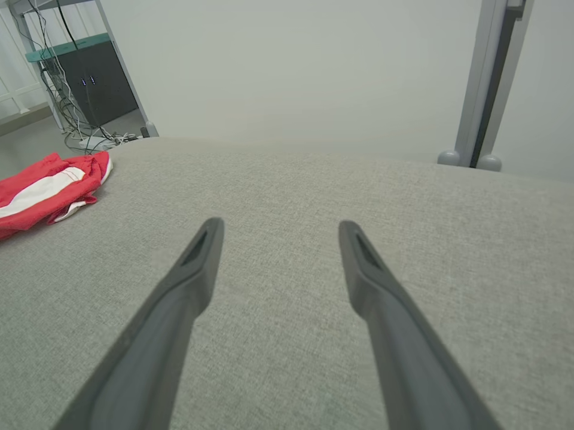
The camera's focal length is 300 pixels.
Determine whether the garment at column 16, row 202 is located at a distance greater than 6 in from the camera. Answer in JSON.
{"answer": true}

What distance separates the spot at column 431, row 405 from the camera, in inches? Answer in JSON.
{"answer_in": 2.1}

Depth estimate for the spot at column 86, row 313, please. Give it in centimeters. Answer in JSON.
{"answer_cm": 22.0}

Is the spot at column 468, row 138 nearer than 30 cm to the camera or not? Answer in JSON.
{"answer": false}

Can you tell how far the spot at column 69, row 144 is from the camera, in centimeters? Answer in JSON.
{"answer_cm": 185.3}

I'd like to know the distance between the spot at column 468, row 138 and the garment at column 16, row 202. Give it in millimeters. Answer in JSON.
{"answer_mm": 712}

